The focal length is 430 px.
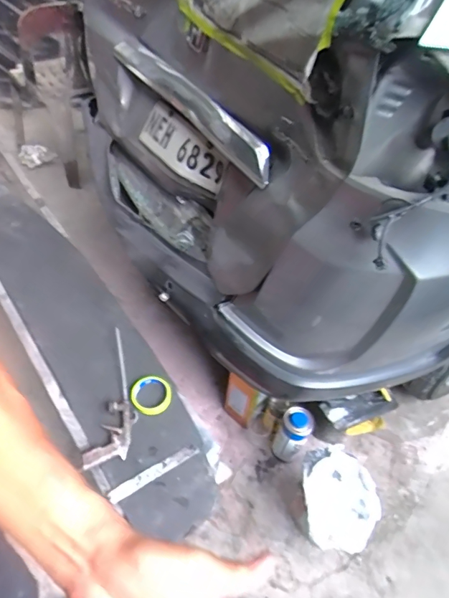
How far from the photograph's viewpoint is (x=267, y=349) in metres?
0.938

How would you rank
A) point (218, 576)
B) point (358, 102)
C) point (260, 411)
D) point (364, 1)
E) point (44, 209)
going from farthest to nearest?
point (44, 209), point (260, 411), point (358, 102), point (364, 1), point (218, 576)

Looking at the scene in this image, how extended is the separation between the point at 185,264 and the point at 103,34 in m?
0.818

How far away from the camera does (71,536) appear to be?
11.98 inches

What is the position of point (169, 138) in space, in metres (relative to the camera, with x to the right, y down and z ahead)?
(-0.156, -0.458, 1.223)

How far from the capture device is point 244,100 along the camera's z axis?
0.947 metres

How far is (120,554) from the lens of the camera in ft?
0.978

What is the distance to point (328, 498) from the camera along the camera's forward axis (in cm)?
105.4

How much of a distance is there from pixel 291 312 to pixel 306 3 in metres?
0.591

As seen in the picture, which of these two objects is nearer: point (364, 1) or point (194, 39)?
point (364, 1)

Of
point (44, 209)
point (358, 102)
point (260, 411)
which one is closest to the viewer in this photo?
point (358, 102)

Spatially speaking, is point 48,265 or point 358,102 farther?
point 48,265

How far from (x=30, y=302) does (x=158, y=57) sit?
2.525ft

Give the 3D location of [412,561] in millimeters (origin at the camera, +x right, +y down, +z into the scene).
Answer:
(496, 693, 1134)

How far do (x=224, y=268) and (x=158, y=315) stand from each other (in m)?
0.619

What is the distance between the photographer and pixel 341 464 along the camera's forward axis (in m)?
1.098

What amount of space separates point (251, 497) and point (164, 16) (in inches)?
51.96

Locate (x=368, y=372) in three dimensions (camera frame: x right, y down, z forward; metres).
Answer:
(0.311, 0.159, 0.931)

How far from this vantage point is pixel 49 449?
12.96 inches

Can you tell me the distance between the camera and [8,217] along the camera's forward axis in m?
1.383

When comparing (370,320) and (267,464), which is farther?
(267,464)

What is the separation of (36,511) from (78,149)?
1864mm

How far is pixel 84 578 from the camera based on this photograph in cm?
30.0
